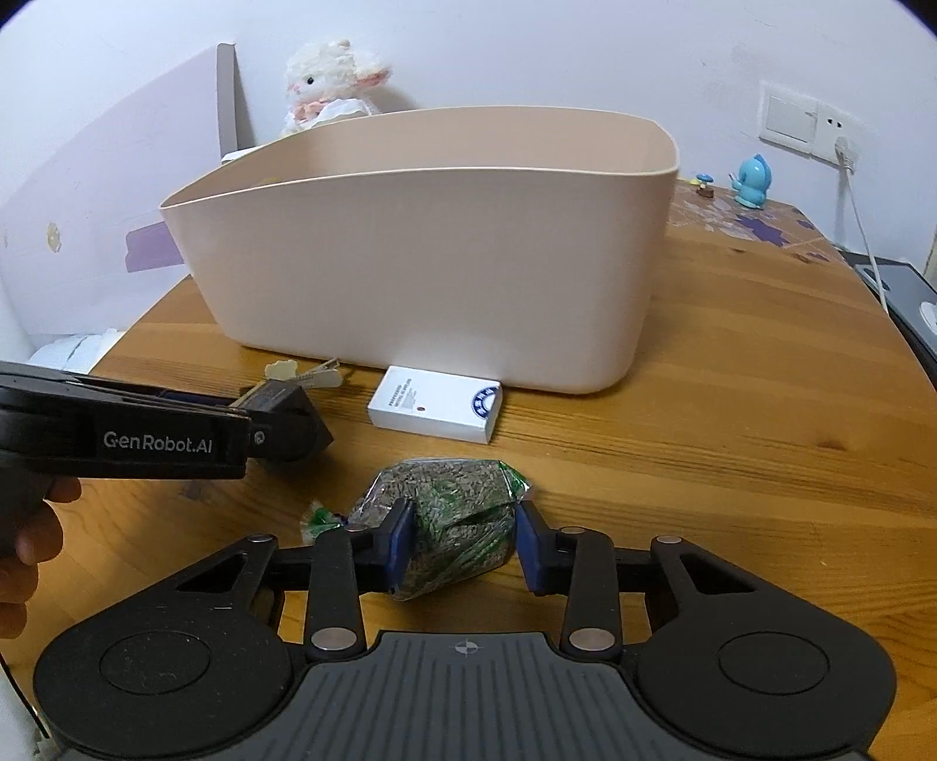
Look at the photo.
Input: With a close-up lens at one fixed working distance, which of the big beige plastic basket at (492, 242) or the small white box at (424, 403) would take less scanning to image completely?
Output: The small white box
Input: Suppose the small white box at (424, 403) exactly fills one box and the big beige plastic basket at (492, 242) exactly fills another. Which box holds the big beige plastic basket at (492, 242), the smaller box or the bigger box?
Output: The bigger box
